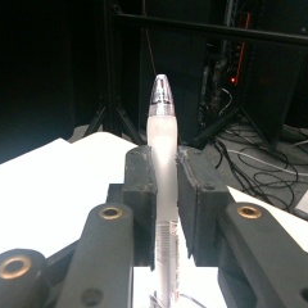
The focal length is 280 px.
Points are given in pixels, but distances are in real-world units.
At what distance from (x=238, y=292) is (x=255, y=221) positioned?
0.65 inches

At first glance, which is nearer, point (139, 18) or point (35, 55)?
point (35, 55)

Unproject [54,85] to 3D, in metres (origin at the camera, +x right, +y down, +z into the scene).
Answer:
(-0.407, -0.281, 1.118)

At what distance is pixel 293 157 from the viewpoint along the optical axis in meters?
1.58

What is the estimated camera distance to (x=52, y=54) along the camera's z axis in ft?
3.48

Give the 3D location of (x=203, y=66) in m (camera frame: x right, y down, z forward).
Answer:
(0.243, -0.437, 1.397)

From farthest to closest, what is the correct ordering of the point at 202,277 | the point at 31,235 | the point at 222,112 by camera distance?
the point at 222,112
the point at 31,235
the point at 202,277

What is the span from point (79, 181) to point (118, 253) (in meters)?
0.34

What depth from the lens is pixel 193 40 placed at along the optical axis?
1.34m

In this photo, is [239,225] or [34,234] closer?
[239,225]

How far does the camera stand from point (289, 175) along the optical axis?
1433 millimetres

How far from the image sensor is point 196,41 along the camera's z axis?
1342 millimetres

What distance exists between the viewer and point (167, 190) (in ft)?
0.33

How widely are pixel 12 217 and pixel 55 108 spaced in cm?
90.8

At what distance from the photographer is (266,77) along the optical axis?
62.31 inches

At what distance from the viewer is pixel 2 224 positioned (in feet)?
1.03

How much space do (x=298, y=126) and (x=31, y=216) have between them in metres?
1.90

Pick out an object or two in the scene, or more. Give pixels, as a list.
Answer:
- frosted white pen (162, 128)
